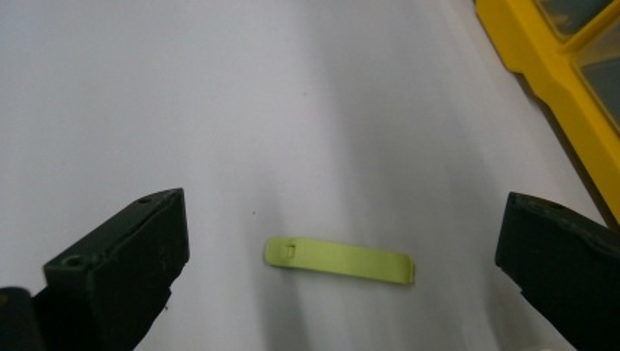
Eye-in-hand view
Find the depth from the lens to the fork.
no fork in view
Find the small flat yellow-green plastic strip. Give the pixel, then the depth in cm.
[339, 262], 14.0 cm
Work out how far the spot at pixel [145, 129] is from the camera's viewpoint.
16.6 cm
